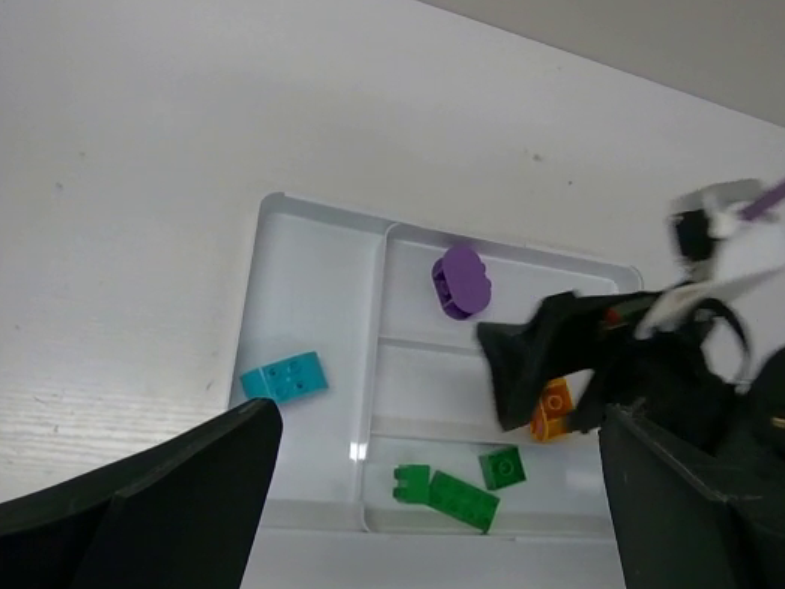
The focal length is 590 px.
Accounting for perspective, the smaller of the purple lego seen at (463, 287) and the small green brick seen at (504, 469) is the small green brick.
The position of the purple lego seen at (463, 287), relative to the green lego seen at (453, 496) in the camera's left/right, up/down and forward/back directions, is 0.9 centimeters to the right, 18.3 centimeters up and 1.7 centimeters forward.
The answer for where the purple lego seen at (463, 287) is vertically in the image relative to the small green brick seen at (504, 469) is up.
